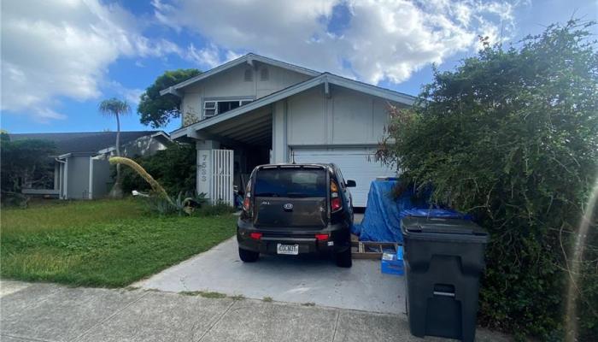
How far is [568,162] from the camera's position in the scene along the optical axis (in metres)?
2.97

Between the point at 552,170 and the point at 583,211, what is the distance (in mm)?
453

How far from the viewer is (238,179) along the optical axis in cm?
1359

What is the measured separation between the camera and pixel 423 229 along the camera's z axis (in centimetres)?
310

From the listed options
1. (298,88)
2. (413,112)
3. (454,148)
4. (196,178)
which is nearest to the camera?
(454,148)

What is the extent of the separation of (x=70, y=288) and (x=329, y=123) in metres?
8.11

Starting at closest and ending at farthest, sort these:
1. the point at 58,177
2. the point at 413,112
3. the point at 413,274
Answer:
the point at 413,274, the point at 413,112, the point at 58,177

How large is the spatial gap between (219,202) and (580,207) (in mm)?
9751

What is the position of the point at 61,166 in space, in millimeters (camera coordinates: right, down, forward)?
(-13482, -266, 17453)

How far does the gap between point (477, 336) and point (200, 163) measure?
9860 mm

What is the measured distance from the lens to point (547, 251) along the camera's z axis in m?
3.08

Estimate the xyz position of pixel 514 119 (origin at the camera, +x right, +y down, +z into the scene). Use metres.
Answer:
(2.38, -0.57, 3.40)

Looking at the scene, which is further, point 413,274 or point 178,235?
point 178,235

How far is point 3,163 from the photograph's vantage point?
1368 cm

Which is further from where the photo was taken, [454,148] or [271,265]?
[271,265]

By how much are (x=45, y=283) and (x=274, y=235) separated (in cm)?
342

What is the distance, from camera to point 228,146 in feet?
41.8

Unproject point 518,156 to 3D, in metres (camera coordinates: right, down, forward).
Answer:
(2.28, -0.16, 3.19)

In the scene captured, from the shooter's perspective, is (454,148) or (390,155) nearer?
(454,148)

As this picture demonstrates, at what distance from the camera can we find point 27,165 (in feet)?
47.0

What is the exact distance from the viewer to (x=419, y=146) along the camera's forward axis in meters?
5.31

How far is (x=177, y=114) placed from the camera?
3016 centimetres

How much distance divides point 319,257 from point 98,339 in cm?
350
